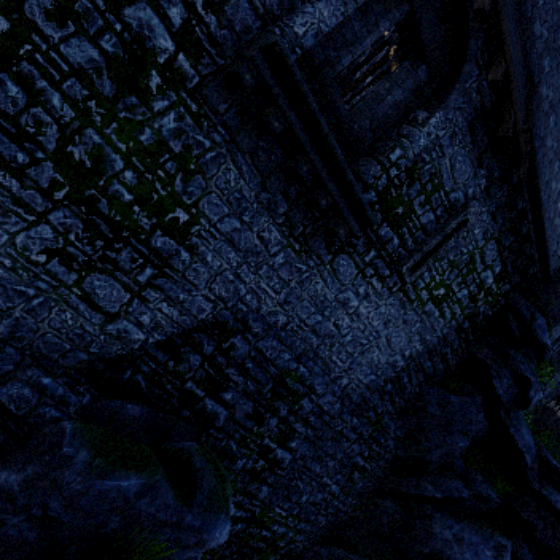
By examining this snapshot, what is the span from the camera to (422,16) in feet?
30.2

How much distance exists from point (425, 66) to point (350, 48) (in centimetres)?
190

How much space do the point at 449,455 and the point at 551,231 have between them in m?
7.78

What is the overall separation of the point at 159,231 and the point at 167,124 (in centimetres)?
175

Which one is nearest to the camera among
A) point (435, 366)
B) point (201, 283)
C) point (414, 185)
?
point (201, 283)

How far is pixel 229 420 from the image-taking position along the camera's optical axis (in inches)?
442

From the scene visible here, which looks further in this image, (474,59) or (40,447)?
(474,59)

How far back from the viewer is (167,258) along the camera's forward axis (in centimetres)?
893

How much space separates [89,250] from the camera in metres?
8.19

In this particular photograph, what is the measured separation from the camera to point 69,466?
7.57 metres

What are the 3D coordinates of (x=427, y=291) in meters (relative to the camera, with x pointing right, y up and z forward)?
(3.93, -0.32, 13.24)

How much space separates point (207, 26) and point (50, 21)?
6.56 feet

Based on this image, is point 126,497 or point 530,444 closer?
point 126,497

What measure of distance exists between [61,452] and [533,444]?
1591 cm

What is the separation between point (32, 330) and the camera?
843cm

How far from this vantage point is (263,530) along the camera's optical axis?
541 inches

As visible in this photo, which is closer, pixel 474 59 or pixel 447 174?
pixel 474 59

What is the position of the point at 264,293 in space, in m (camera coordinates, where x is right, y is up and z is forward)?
(-0.28, -0.28, 10.44)

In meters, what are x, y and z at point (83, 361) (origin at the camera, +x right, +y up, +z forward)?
(-3.41, -1.44, 9.21)

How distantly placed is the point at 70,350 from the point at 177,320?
186cm

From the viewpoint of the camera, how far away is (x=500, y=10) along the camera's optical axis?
7.99m

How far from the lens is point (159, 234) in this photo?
339 inches

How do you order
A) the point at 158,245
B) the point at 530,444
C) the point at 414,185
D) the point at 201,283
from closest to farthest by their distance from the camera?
the point at 158,245
the point at 201,283
the point at 414,185
the point at 530,444
